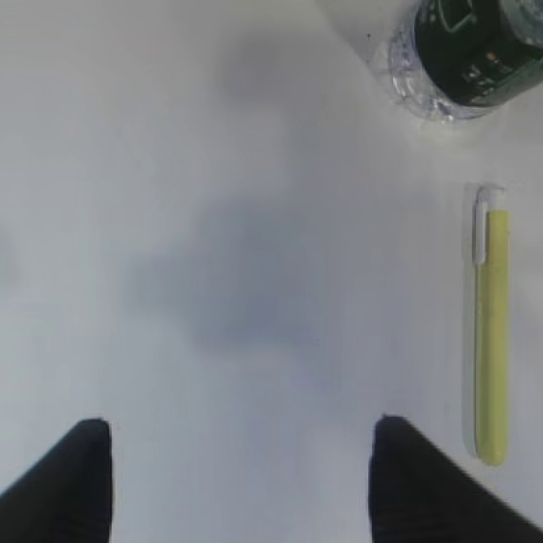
> In the robot's wrist image, does the tool tip move up or down to aim at the bottle at (x=459, y=58)?
up
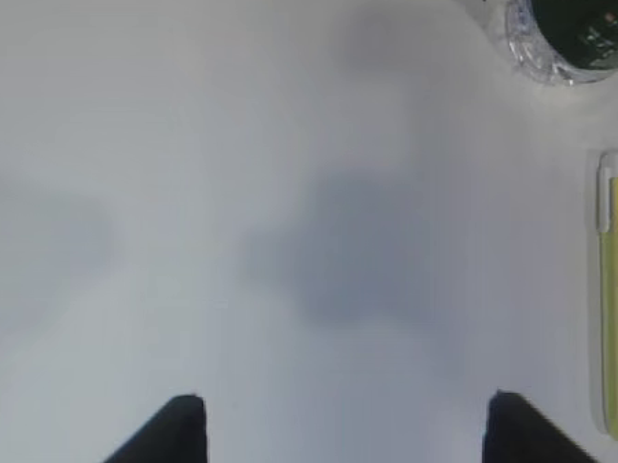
> In the robot's wrist image, does the tool tip move up or down to aim at the bottle at (x=585, y=15)?
up
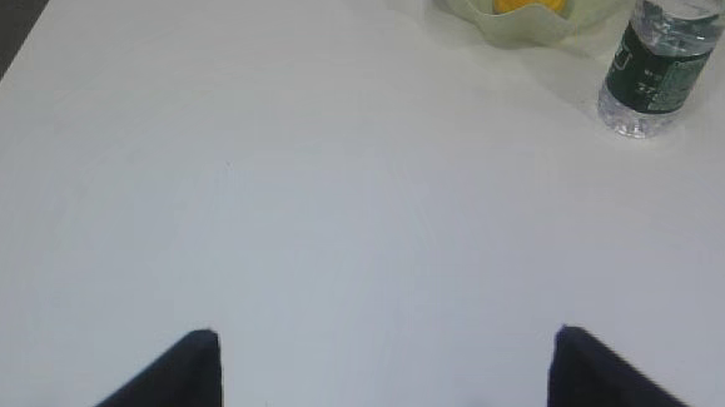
> In the robot's wrist image, does the tool tip move up or down to aim at the bottle at (x=684, y=5)?
up
